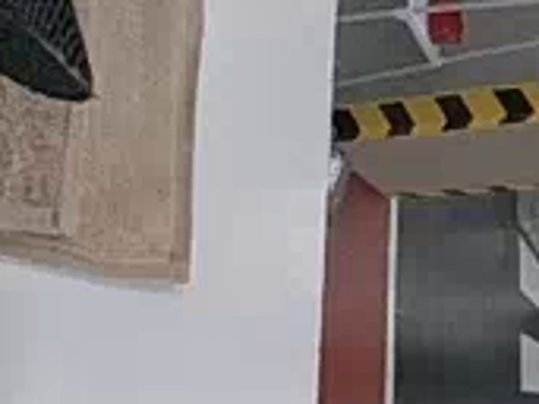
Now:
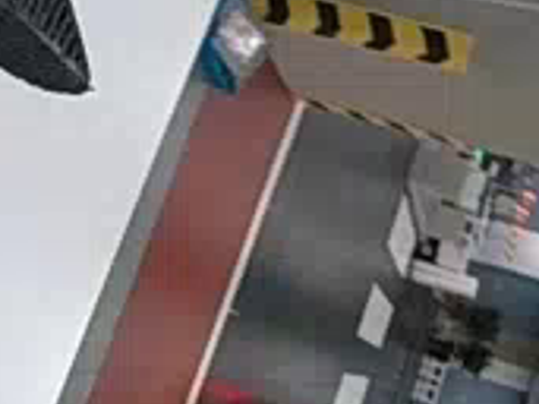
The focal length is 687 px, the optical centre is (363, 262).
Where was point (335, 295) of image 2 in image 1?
[486, 357]
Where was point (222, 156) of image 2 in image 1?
[338, 281]
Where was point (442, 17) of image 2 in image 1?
[510, 75]
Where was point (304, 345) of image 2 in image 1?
out of view
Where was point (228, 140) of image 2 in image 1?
[339, 264]
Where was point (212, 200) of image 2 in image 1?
[343, 327]
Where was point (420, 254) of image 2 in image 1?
out of view
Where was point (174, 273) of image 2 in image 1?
out of view
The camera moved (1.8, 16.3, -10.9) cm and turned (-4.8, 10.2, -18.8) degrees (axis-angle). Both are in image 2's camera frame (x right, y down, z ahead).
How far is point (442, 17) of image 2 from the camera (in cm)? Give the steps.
Match in image 1: (510, 75)
Lens distortion: small
Without the rotation = (510, 75) rotated by (4.8, -10.2, 18.8) degrees = (451, 57)
Shift in y = 57 - 17 = 40 px
Pixels from centre = 57 - 262 = -205 px
Depth = (focal length * move down - pixels from centre * move ahead) / shift = (687 * 16.3 - (-205) * (-10.9)) / 40 = (11198.1 - 2234.5) / 40 = 8963.6 / 40 = 224.1 cm
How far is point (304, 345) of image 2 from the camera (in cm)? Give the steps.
Match in image 1: out of view, so can't triangulate
Depth: about 485.6 cm
